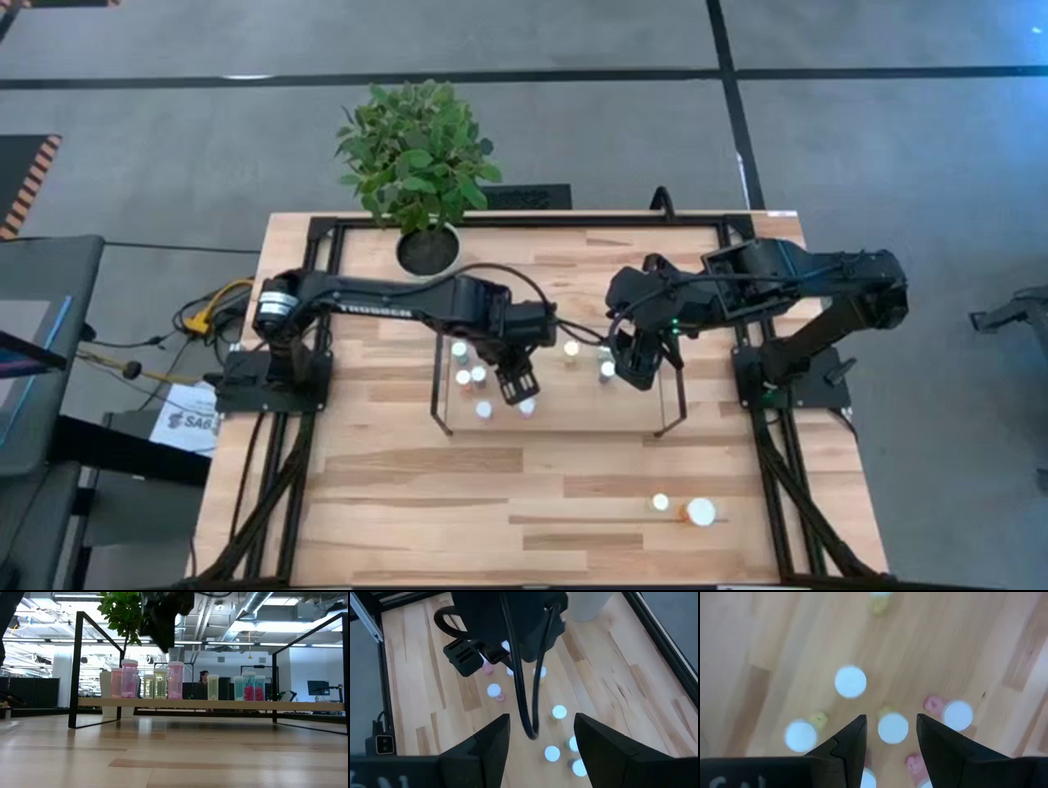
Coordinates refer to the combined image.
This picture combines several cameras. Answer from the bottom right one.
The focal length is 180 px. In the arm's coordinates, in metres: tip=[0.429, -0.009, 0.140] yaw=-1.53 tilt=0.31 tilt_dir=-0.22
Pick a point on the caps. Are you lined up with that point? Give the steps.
Caps: pixel (893, 728)
Going straight down, the gripper lands at: (877, 703)
Gap right in the image ≈ 0.008 m
Gap up in the image ≈ -0.015 m
Image right, in the arm's axes = (cos(yaw), sin(yaw)) = (cos(-1.53), sin(-1.53)) = (0.041, -0.999)
Image up, in the arm's axes = (-sin(yaw), cos(yaw)) = (0.999, 0.041)
Move = gap right × image right + gap up × image up = 0.008 × (0.041, -0.999) + (-0.015) × (0.999, 0.041) = (-0.015, -0.009) m
Goal = tip + move = (0.429, -0.009) + (-0.015, -0.009) = (0.414, -0.018) m
Length of the move = √((-0.015)² + (-0.009)²) = 0.017 m
Lined up (within 0.02 m)? 0.017 < 0.02, so yes
